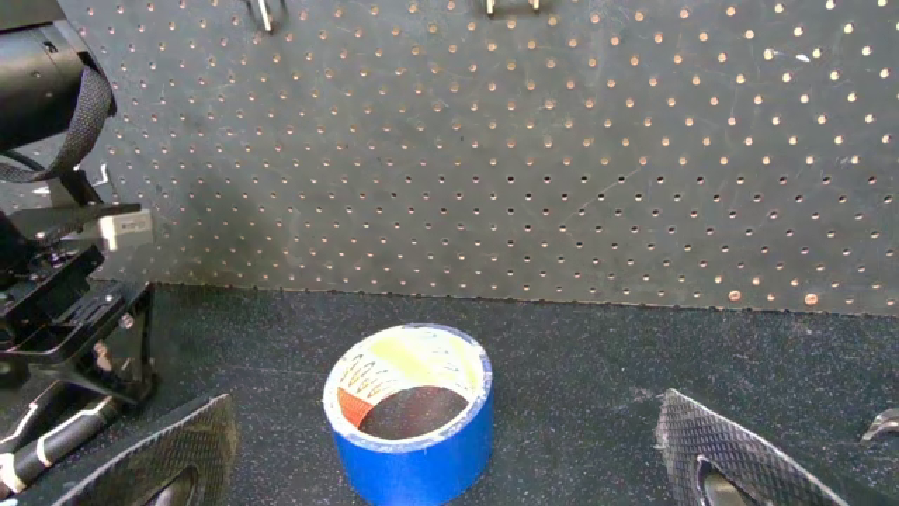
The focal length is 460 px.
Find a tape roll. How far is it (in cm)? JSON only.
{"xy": [410, 380], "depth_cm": 30.1}
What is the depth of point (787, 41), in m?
0.269
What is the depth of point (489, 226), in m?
0.357
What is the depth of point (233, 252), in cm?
41.1
